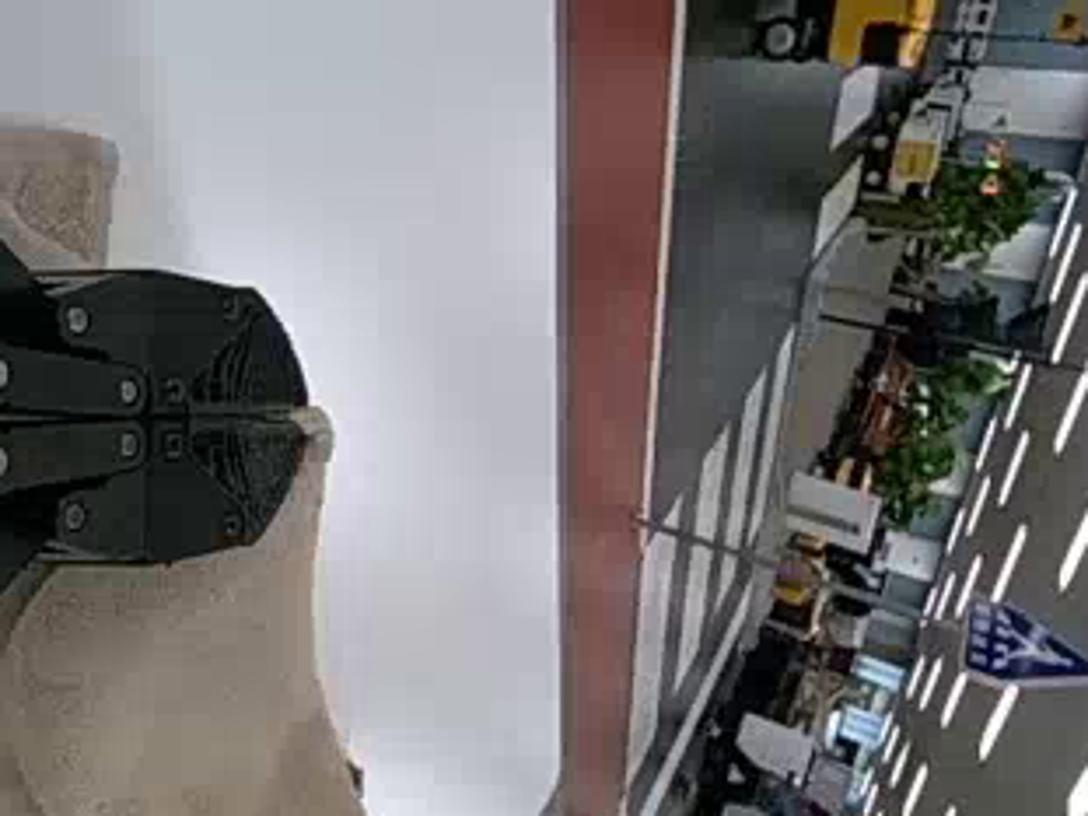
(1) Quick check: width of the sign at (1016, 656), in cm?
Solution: 46 centimetres
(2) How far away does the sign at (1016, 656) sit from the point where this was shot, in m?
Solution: 3.05 metres
